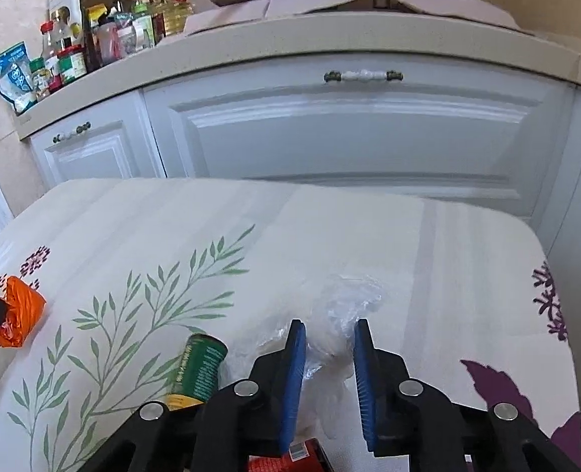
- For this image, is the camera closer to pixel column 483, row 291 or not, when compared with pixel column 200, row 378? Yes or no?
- no
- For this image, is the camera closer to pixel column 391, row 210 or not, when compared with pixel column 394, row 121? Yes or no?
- yes
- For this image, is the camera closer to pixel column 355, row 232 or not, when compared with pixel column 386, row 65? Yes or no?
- yes
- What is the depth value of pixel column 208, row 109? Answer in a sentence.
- In this image, the depth of pixel column 208, row 109 is roughly 19.4 inches.
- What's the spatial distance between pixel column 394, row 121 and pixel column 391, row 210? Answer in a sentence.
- The segment joining pixel column 394, row 121 and pixel column 391, row 210 has a length of 11.0 inches.
